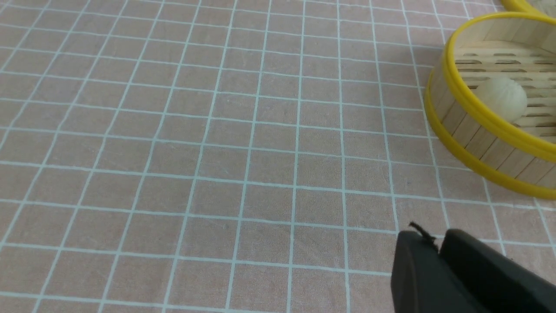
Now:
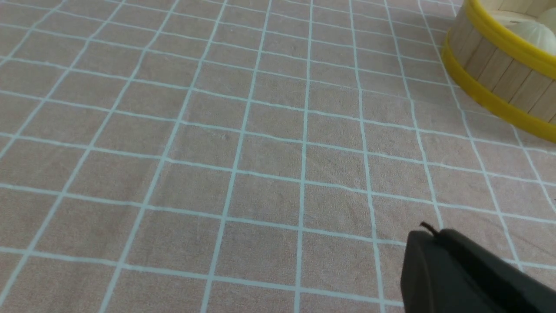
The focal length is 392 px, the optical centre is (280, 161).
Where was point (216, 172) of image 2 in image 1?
[219, 265]
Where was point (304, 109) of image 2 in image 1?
[293, 186]
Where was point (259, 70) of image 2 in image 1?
[253, 147]
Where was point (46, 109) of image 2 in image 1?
[80, 217]
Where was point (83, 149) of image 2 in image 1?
[113, 255]
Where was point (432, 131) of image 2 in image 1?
[407, 196]
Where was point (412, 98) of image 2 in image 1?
[392, 158]
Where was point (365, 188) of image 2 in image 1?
[343, 266]
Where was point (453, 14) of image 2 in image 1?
[442, 42]
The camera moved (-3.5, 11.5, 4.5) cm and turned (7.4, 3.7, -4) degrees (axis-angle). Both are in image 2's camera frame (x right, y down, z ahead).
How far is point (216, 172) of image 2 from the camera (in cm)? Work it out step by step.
Match in image 1: (219, 265)
Lens distortion: small
With the camera's turn undone = (219, 265) rotated by (-7.4, -3.7, 4) degrees = (180, 317)
Disparity in y = 317 − 172 = 145 px
Pixels from centre = 317 − 161 = 156 px
Depth = (focal length × move down − pixels from centre × move ahead) ÷ disparity = (392 × 11.5 − 156 × 4.5) ÷ 145 = (4508 − 702) ÷ 145 = 3806 ÷ 145 = 26.2 cm
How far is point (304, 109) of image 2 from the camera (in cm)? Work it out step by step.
Match in image 1: (293, 186)
Lens distortion: small
With the camera's turn undone = (293, 186) rotated by (-7.4, -3.7, 4) degrees = (264, 238)
Disparity in y = 238 − 109 = 129 px
Pixels from centre = 238 − 161 = 77 px
Depth = (focal length × move down − pixels from centre × move ahead) ÷ disparity = (392 × 11.5 − 77 × 4.5) ÷ 129 = (4508 − 346.5) ÷ 129 = 4161.5 ÷ 129 = 32.3 cm
